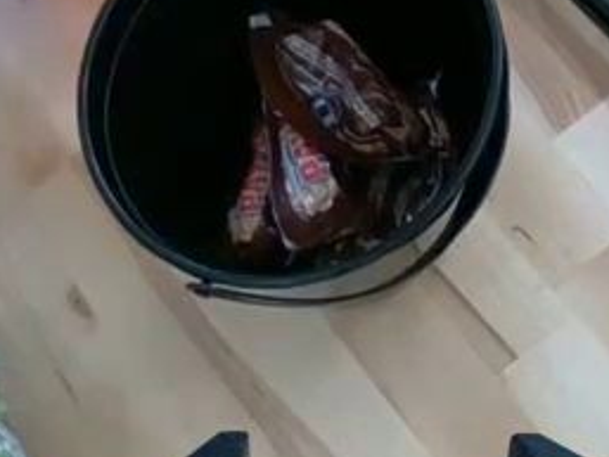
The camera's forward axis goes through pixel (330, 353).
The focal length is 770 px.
Determine the vector, in centimetres, from the camera's origin to the dark brown candy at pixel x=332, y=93, with components along x forward, y left, z up.
30.7, -0.3, 10.0
